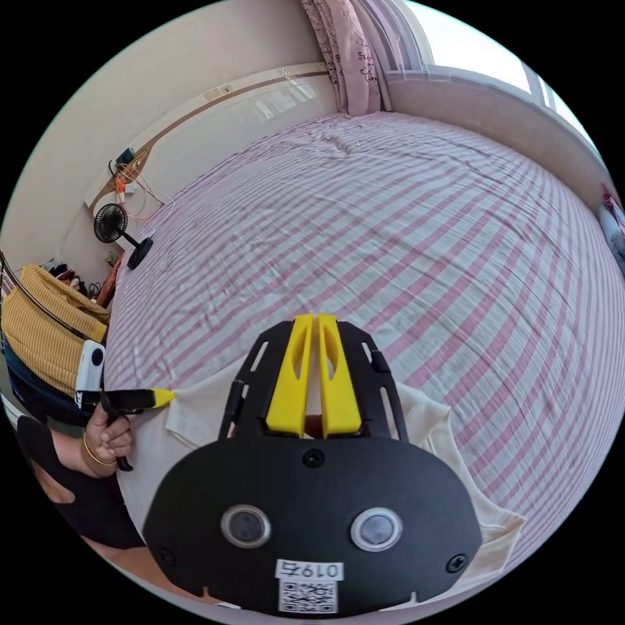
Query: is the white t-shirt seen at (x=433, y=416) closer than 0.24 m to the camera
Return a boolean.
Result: True
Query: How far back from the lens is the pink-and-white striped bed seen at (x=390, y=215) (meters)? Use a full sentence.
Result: From the lens, the pink-and-white striped bed seen at (x=390, y=215) is about 0.30 m away.
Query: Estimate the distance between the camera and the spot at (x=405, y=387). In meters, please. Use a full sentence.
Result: The spot at (x=405, y=387) lies at roughly 0.15 m from the camera.
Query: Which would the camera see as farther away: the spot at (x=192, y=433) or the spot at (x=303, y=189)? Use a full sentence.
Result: Seen from the camera, of the spot at (x=192, y=433) and the spot at (x=303, y=189) the further one is the spot at (x=303, y=189).
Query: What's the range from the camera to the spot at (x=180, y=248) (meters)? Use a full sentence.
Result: Measured from the camera, the spot at (x=180, y=248) is 0.51 m away.
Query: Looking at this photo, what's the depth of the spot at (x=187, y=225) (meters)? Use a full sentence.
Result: Along the camera's viewing axis, the spot at (x=187, y=225) is 0.59 m out.
